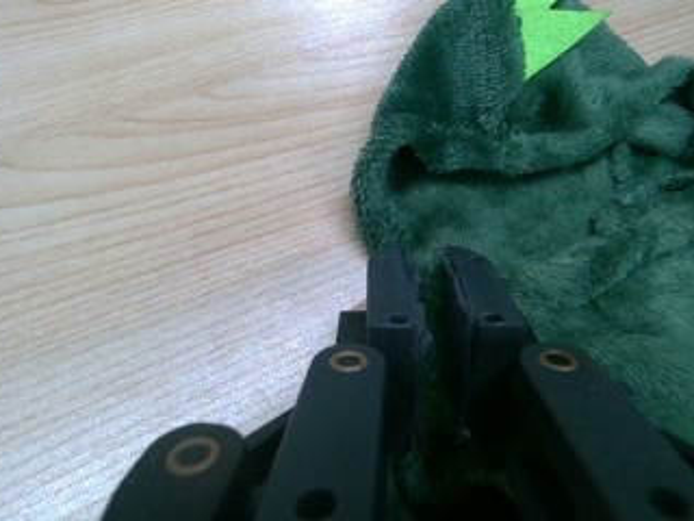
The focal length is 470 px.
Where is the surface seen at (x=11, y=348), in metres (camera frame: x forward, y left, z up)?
(0.102, 0.070, -0.019)

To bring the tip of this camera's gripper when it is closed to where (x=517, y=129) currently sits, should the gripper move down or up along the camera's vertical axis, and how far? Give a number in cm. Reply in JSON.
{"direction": "up", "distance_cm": 3.7}

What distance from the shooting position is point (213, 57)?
0.139m

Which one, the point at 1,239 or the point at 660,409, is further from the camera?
the point at 1,239

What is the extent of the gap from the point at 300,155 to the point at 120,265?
53 mm

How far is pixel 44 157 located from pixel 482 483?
12.4cm

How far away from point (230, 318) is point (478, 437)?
0.061 meters

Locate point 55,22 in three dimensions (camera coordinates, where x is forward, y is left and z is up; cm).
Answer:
(13.7, 8.3, 6.8)

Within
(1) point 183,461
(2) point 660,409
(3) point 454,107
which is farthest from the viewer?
(3) point 454,107

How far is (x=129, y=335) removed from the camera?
10.6cm

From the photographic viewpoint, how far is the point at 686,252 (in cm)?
10.0

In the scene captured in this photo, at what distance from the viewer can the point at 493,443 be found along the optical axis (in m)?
0.078

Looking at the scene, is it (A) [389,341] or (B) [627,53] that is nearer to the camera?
(A) [389,341]

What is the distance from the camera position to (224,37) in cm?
14.2

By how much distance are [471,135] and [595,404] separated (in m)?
0.066

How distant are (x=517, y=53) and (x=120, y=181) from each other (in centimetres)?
10.1

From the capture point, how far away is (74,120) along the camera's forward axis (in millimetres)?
125

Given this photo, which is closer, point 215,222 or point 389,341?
point 389,341

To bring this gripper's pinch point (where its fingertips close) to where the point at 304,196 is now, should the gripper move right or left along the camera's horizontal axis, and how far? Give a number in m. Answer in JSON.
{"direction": "left", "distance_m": 0.028}

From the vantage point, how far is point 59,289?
0.108 meters

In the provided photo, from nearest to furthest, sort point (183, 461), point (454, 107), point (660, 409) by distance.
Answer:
point (183, 461)
point (660, 409)
point (454, 107)

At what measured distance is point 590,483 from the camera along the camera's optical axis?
0.151ft

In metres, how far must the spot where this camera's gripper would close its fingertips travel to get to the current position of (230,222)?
0.049

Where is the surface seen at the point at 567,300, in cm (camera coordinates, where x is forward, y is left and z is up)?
(9.8, -4.7, -0.9)

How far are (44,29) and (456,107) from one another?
0.386 feet

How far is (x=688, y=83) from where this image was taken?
0.119m

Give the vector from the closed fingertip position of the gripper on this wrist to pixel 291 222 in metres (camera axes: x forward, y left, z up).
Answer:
(0.010, 0.031, 0.016)
